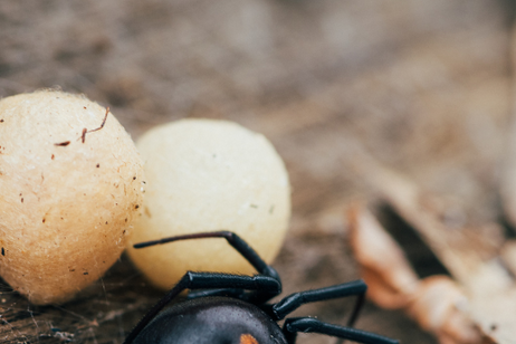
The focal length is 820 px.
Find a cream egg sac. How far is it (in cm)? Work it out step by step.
Pixel: (50, 191)
Edge pixels: (41, 91), (59, 301)
Size in pixels = √((59 − 41)² + (301 − 91)²) = 211 px
Physical size ≈ 1.2 cm
Depth = focal length × physical size / size in pixels = 820 × 1.2 / 211 = 4.7 cm
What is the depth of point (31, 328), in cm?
5.0
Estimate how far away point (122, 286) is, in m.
0.055
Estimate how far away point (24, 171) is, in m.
0.046
